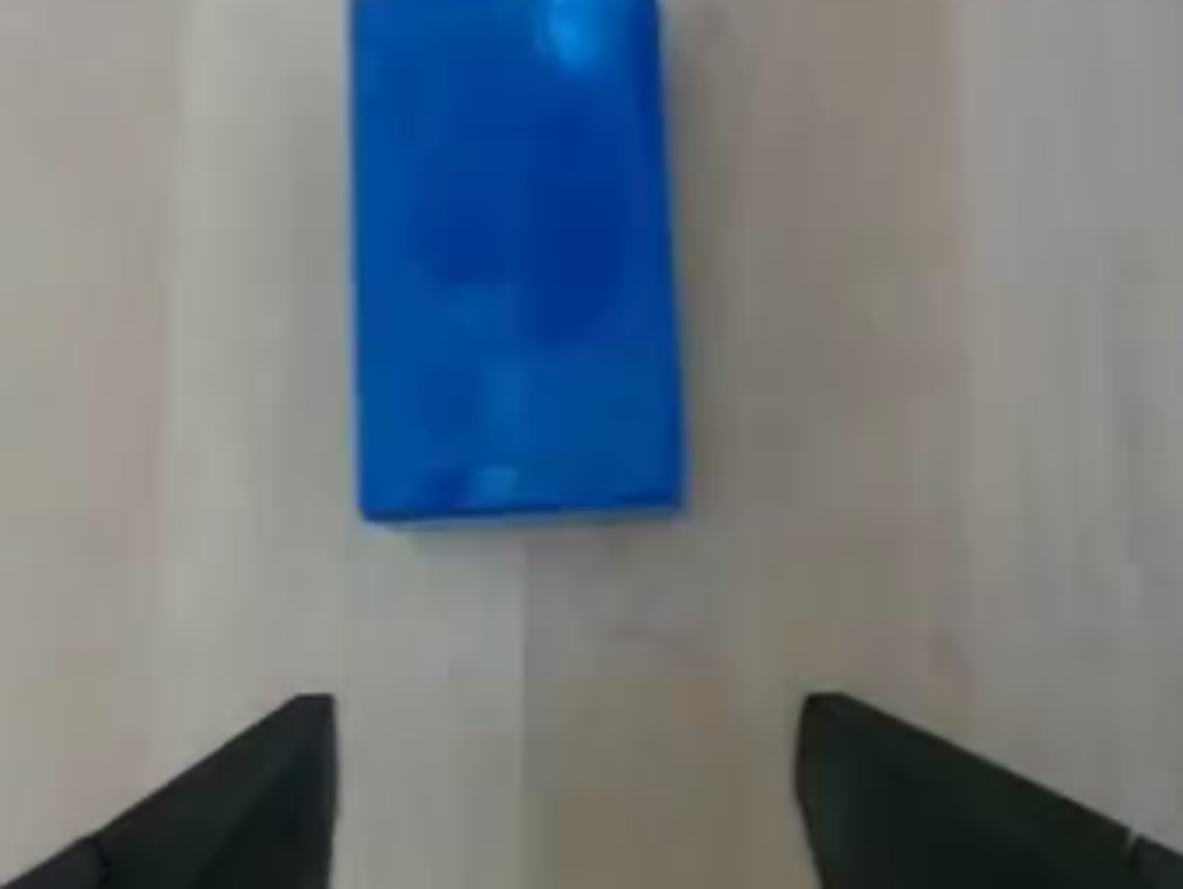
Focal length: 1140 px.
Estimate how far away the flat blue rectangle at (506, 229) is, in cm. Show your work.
True size ≈ 3.2 cm
Edges: (354, 236), (668, 223)
Apparent size = sqrt((668 - 354)^2 + (236 - 223)^2) = 314 px
Depth = focal length * true size / apparent size = 1140 * 3.2 / 314 = 11.6 cm
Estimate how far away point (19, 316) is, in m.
0.149
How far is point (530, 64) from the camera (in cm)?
11.3
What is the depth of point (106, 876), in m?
0.069
